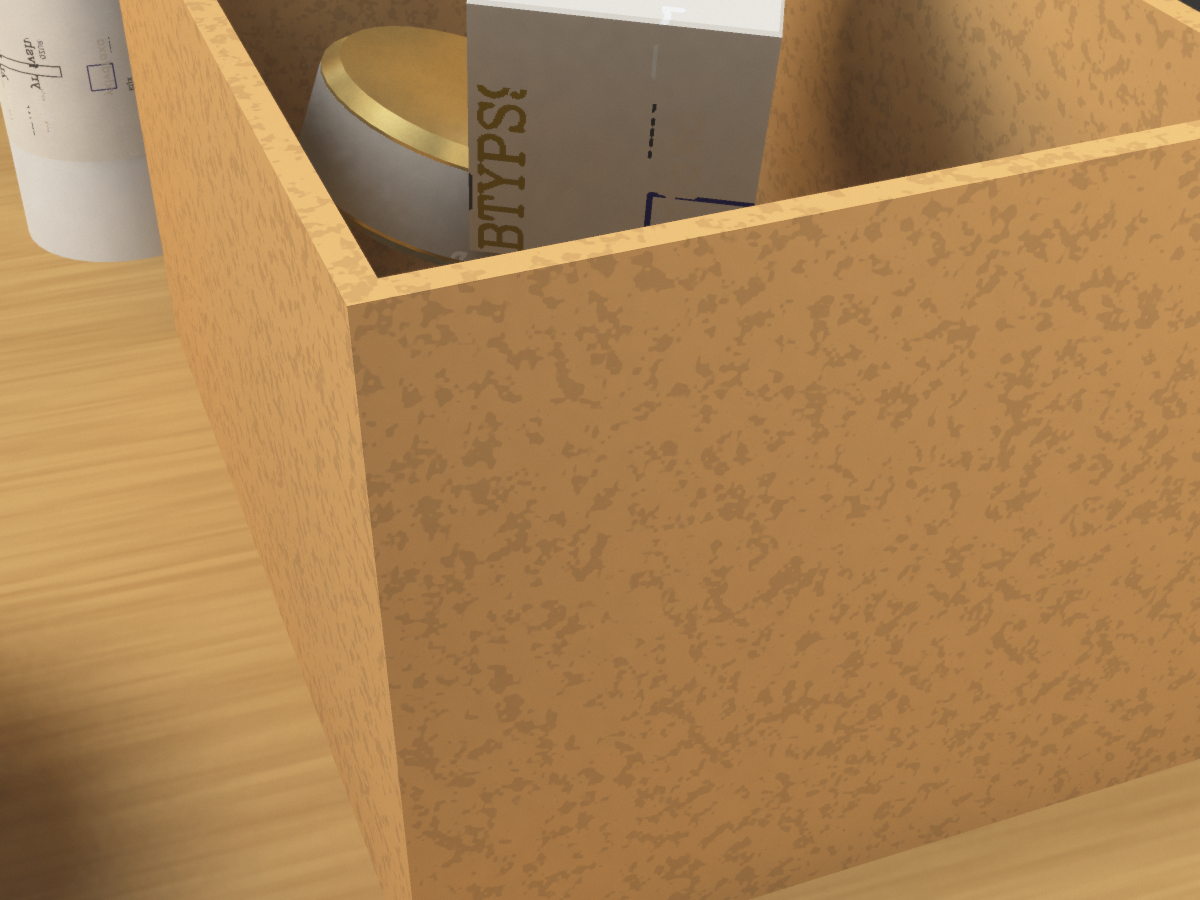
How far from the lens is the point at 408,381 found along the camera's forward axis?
29.9 centimetres

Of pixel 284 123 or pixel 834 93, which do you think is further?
pixel 834 93

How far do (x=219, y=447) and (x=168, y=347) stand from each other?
0.067m

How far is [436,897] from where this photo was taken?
14.49 inches

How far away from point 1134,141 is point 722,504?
0.101 meters

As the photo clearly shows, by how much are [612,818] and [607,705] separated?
0.032 m

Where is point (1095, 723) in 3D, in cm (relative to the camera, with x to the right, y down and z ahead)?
(11.4, 6.3, 41.7)

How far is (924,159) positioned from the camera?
1.631ft

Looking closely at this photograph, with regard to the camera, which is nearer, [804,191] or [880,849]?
[880,849]

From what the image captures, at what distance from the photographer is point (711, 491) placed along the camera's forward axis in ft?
1.103

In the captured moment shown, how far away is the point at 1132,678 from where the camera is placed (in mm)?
413

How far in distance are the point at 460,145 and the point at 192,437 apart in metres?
0.154

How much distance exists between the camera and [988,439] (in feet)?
1.165

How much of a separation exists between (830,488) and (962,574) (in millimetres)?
45

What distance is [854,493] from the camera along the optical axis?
35.0 centimetres

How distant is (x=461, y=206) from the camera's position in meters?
0.468

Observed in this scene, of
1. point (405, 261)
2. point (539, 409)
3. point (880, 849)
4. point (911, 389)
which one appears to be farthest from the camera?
point (405, 261)

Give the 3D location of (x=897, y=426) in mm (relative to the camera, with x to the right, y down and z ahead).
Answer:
(57, -4, 345)

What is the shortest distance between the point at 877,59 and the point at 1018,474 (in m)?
0.187

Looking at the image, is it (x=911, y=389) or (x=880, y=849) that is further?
(x=880, y=849)

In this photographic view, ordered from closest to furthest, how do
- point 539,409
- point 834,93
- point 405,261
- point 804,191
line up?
point 539,409 < point 834,93 < point 804,191 < point 405,261

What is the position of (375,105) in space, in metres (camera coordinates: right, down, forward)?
(-0.058, -0.089, 0.467)

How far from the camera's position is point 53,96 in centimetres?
62.2
